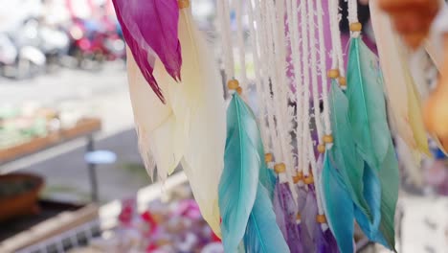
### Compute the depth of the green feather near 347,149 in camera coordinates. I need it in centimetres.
56.2

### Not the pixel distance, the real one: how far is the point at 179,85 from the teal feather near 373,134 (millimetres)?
126

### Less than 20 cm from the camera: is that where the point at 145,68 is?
No

